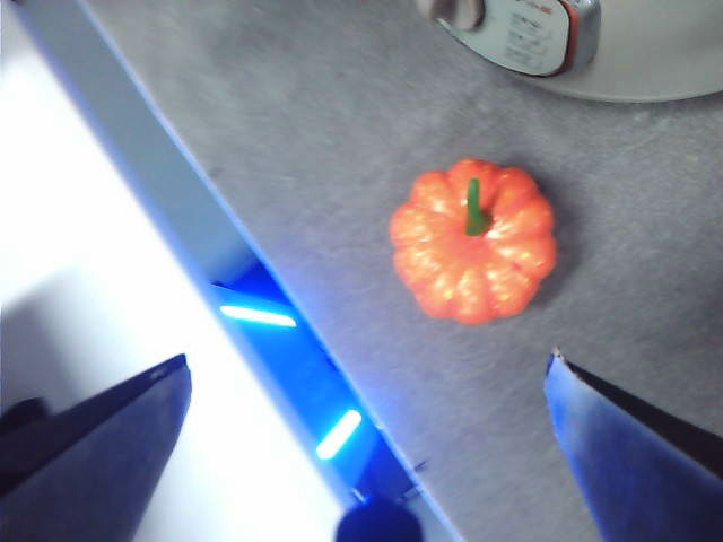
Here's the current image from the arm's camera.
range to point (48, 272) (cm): 35.0
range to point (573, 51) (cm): 20.5
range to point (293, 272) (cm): 31.2
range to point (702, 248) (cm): 26.2
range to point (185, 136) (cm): 33.4
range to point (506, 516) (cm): 27.5
